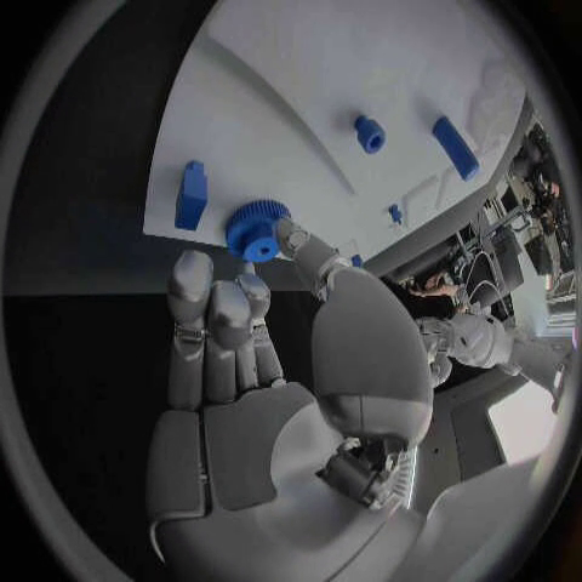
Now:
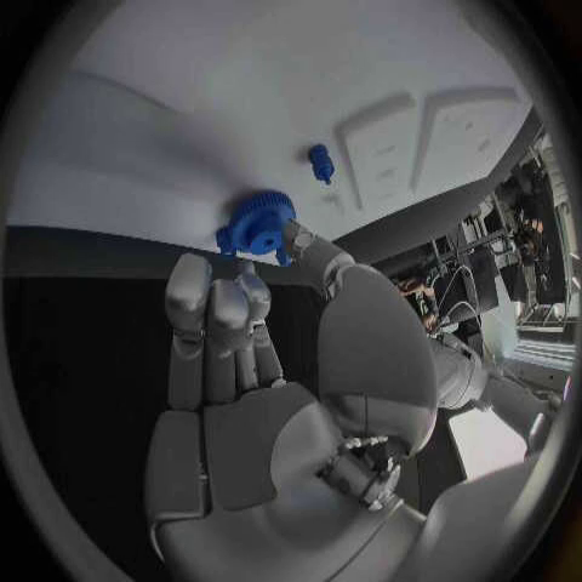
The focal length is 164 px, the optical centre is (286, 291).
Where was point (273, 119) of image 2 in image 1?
[381, 196]
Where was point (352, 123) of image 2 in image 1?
[410, 192]
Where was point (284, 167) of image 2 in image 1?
[376, 214]
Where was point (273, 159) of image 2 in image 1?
[374, 211]
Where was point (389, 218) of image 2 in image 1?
[421, 227]
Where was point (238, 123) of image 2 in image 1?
[368, 198]
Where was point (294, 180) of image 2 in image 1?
[378, 219]
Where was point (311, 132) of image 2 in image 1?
[393, 198]
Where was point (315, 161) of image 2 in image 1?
[394, 212]
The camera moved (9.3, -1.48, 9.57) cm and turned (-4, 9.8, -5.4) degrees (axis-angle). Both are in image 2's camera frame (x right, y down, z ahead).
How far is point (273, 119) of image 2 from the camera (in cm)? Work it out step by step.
In image 1: (381, 196)
Lens distortion: too large to triangulate
Estimated depth ≈ 6.7 cm
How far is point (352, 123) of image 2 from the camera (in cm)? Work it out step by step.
In image 1: (410, 192)
Lens distortion: too large to triangulate
Estimated depth ≈ 7.2 cm
